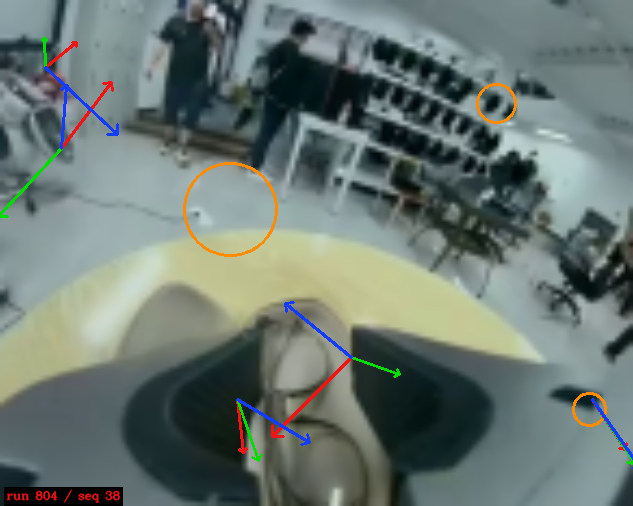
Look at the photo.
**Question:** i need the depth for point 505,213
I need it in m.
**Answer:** Approximately 1.4 meters

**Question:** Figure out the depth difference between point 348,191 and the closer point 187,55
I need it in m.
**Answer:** Approximately 1.3 meters

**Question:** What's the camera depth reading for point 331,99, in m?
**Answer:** Approximately 1.7 meters

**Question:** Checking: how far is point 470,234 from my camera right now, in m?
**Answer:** Approximately 1.8 meters

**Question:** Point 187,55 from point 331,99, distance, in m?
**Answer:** Approximately 1.4 meters

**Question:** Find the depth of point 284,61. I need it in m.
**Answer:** Approximately 1.5 meters

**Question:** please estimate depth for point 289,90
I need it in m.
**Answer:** Approximately 1.6 meters

